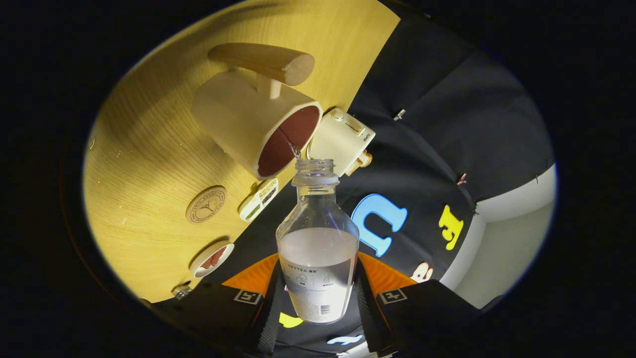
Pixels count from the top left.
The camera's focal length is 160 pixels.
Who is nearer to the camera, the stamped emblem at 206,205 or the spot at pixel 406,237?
the stamped emblem at 206,205
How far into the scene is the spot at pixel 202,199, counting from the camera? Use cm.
~19.4 centimetres
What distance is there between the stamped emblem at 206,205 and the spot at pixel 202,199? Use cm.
~2.1 centimetres
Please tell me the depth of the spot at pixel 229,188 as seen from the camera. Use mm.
~262 millimetres
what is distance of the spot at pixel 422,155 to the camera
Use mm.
~1006 millimetres
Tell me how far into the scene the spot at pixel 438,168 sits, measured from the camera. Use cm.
~101.6 centimetres
